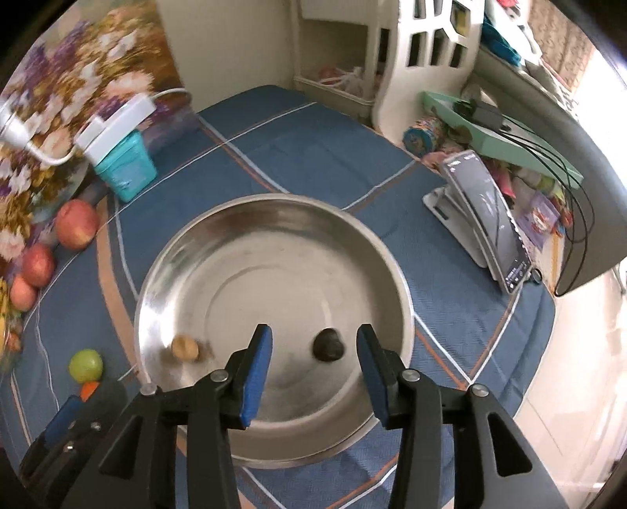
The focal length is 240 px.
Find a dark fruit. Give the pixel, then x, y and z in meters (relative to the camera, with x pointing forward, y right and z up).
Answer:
(328, 345), at (0.179, 0.013, -0.059)

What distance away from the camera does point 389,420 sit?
6.1 centimetres

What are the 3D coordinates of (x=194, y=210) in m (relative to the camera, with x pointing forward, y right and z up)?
(0.256, -0.140, 0.069)

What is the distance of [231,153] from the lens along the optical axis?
30.2 centimetres

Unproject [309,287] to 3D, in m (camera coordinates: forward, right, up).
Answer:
(0.218, -0.003, -0.017)

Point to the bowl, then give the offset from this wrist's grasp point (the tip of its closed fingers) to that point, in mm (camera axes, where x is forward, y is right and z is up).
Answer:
(274, 274), offset (95, -36, 31)

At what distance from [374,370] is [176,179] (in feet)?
1.110

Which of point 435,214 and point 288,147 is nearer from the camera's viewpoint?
point 435,214

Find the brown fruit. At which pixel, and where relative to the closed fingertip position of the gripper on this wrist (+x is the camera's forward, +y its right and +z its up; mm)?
[184,347], offset (44, -108, -29)

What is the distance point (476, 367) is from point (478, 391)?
0.530ft

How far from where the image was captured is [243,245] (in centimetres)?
23.3

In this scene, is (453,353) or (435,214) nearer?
(453,353)

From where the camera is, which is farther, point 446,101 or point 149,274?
point 446,101

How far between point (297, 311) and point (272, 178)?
16.6cm

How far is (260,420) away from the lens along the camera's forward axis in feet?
0.544

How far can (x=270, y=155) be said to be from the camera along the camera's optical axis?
297mm

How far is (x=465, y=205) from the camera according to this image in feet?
0.662

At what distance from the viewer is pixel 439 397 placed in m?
0.060

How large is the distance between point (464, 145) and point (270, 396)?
1.485 ft

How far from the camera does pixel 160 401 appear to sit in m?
0.060

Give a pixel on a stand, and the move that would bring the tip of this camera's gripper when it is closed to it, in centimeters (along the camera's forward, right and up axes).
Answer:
(456,226), offset (11.4, 16.7, 8.7)
